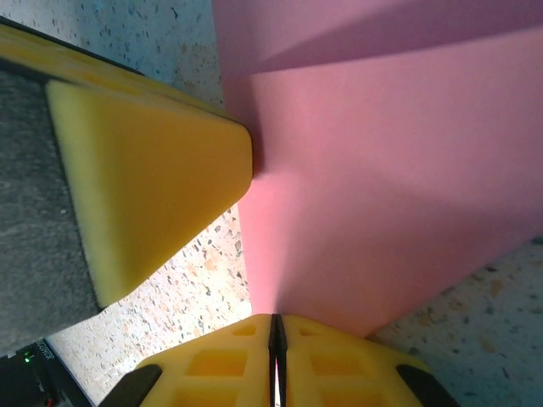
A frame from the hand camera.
Q1. Compared with the spot at x=305, y=303, is the spot at x=110, y=258 farther from the camera? (yes/no)
A1. no

Q2. please estimate depth for the spot at x=188, y=275
Report lengths in centimetres.
A2. 12.0 cm

Q3. What depth does the camera see the spot at x=493, y=208 at? Report lengths in centimetres.
A3. 5.3 cm

Q4. Calculate the distance from the spot at x=444, y=315 to the spot at x=188, y=275. Report lengths in centimetres.
A4. 8.5 cm

Q5. Which is closer to the camera if you compare the spot at x=203, y=66 and the spot at x=444, y=315?
A5. the spot at x=444, y=315

Q6. Need depth of the spot at x=148, y=85 from the camera. Report lengths in centimetres.
A6. 7.1 cm

